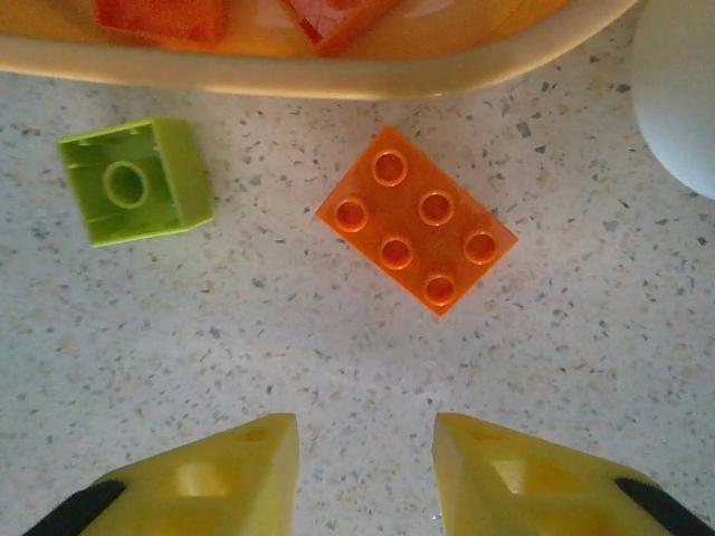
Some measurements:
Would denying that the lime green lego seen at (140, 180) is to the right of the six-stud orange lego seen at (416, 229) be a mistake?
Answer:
no
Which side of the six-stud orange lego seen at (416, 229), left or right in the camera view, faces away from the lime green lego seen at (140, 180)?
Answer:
right
